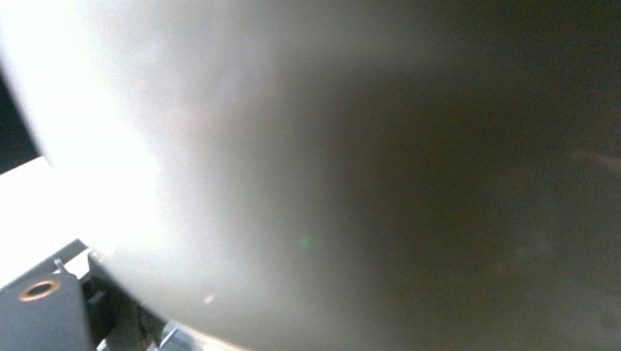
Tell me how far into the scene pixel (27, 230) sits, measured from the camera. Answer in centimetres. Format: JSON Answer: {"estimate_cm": 32.5}
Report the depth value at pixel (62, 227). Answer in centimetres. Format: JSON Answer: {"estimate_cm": 32.8}
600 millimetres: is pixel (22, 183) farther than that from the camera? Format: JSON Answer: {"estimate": false}
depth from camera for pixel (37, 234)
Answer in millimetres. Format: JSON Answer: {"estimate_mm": 320}
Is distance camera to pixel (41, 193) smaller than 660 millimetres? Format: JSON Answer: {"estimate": true}
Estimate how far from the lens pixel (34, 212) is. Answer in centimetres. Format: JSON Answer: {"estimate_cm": 34.5}
